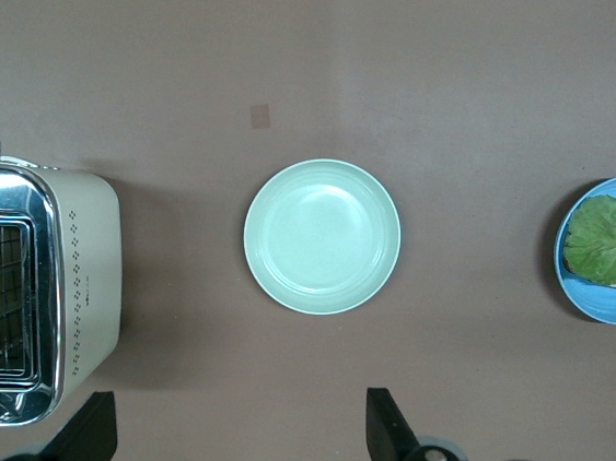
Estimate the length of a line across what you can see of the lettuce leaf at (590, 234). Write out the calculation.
Physical size ≈ 10.4 cm
Opposite edges: (590, 198), (590, 280)
Size in pixels = 280 - 198 = 82 px
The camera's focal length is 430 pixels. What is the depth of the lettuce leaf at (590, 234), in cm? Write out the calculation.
Depth = focal length · physical size / size in pixels = 430 · 10.4 / 82 = 54.5 cm
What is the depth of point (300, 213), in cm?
54.9
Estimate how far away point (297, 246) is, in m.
0.554
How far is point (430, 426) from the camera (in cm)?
59.2
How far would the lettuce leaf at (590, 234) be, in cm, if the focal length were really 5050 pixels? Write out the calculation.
Depth = focal length · physical size / size in pixels = 5050 · 10.4 / 82 = 640.5 cm
